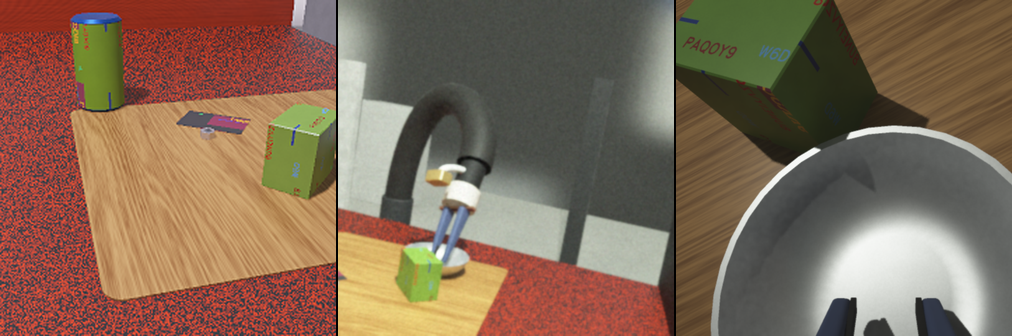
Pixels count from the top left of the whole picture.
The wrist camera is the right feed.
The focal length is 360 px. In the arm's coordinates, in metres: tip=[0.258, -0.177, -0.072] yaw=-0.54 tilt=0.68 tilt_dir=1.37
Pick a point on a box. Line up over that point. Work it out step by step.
Box: at (772, 67)
Spot straight below the gripper: (893, 307)
Error right in the image ~ -0.030 m
Error up in the image ~ 0.079 m
Image right, in the arm's axes = (cos(yaw), sin(yaw)) = (cos(-0.54), sin(-0.54)) = (0.858, -0.514)
Image up, in the arm's axes = (-sin(yaw), cos(yaw)) = (0.514, 0.858)
Move = error right * image right + error up * image up = -0.030 * (0.858, -0.514) + 0.079 * (0.514, 0.858) = (0.015, 0.083) m
Target = tip + move = (0.258, -0.177) + (0.015, 0.083) = (0.273, -0.094) m
Distance to move = sqrt(0.015**2 + 0.083**2) = 0.084 m
Already lined up (within 0.02 m)? 0.084 >= 0.02, so no
